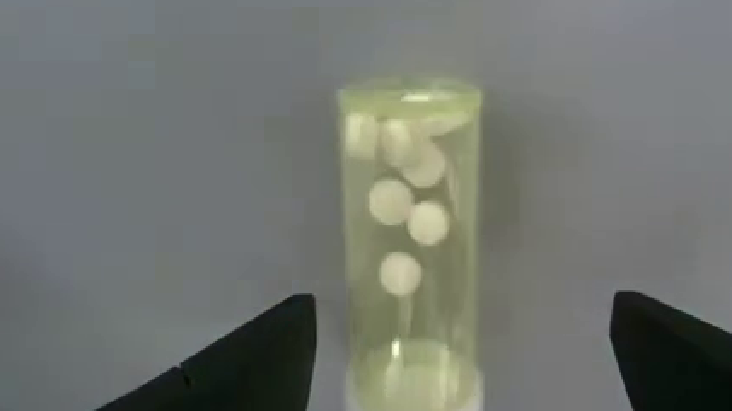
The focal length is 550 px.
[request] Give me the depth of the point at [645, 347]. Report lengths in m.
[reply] About 0.091 metres.
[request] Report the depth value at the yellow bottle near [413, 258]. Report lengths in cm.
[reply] About 10.0 centimetres.
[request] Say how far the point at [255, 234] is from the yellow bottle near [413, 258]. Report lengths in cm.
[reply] About 3.4 centimetres.
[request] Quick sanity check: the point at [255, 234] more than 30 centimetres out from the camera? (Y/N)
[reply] N.
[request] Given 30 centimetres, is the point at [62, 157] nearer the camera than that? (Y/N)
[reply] Y.
